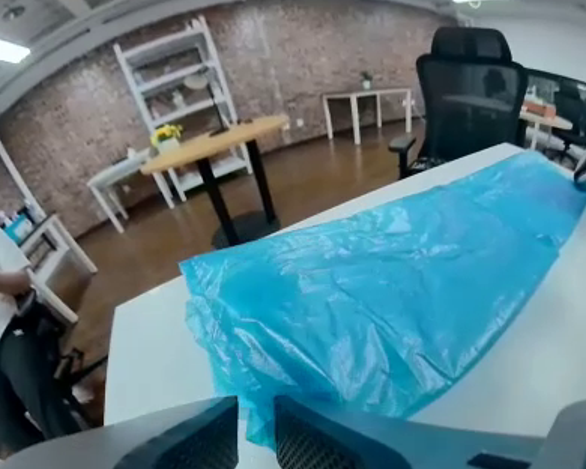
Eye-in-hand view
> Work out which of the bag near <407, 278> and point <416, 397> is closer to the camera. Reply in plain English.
Comparing the bag near <407, 278> and point <416, 397>, the smaller distance from the camera belongs to point <416, 397>.
